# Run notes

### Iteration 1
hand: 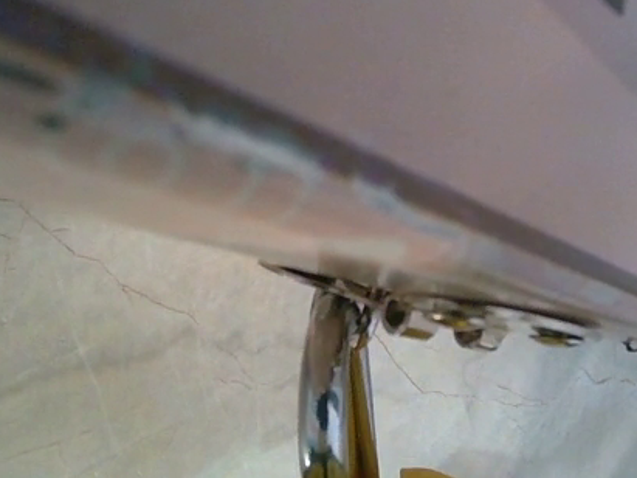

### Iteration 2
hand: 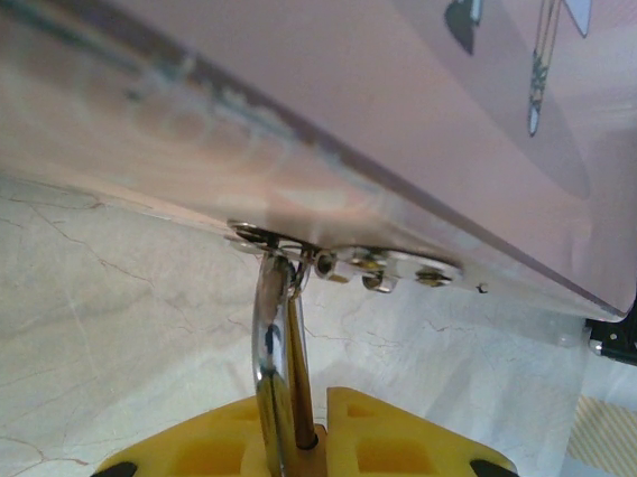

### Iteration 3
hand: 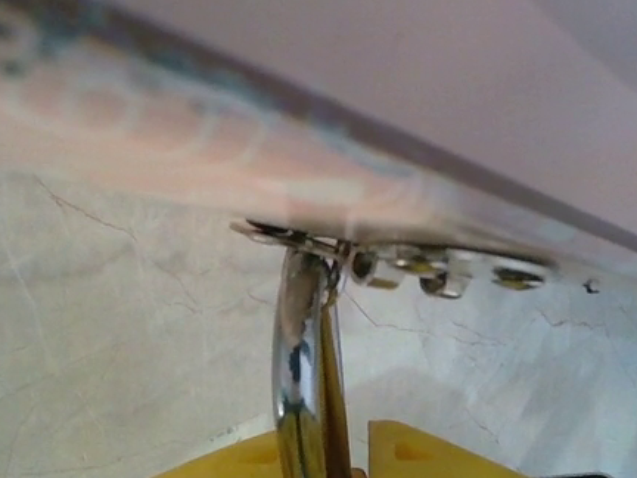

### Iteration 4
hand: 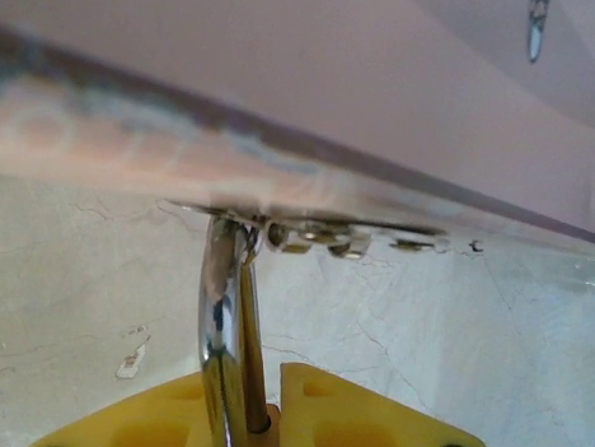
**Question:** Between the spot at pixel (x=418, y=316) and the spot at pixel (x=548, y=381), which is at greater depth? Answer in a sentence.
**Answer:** That's the spot at pixel (x=548, y=381).

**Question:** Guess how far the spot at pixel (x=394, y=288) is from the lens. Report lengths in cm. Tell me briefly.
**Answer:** Maybe 20.9 cm.

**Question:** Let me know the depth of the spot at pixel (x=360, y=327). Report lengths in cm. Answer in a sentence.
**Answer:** The spot at pixel (x=360, y=327) sits about 19.4 cm away.

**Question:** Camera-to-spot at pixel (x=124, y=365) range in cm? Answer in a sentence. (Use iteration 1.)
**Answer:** That's 11.0 cm.

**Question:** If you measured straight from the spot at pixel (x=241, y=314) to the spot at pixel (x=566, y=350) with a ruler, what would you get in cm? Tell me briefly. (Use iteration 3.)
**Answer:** Roughly 16.8 cm.

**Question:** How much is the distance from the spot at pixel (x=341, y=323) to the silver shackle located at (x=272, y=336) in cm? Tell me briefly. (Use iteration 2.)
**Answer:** Estimated: 12.6 cm.

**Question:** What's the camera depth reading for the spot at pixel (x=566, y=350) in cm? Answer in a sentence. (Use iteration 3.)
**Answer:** It's about 24.1 cm away.

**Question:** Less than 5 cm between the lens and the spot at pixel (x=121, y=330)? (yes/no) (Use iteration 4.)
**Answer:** no

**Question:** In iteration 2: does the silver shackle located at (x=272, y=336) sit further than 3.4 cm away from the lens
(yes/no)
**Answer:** yes

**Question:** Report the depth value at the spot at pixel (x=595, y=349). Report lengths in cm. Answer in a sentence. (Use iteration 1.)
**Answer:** It's about 22.7 cm away.

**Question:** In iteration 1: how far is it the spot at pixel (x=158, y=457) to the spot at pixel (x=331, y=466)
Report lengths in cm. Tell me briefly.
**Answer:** ~6.5 cm

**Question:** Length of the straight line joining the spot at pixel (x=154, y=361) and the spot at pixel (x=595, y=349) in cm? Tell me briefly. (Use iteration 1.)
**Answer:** Looks like 18.0 cm.

